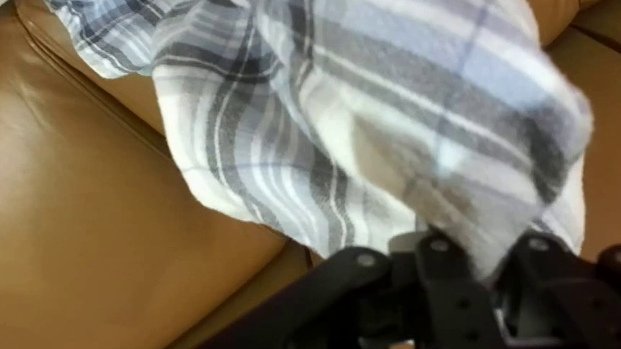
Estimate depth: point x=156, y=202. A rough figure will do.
Around 77cm
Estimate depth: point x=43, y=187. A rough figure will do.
Around 72cm
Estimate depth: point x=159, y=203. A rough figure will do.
Around 77cm
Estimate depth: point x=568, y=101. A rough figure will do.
Around 12cm
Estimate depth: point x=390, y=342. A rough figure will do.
Around 12cm
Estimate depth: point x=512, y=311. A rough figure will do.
Around 13cm
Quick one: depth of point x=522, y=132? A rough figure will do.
Around 13cm
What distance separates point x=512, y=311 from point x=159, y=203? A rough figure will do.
Around 69cm
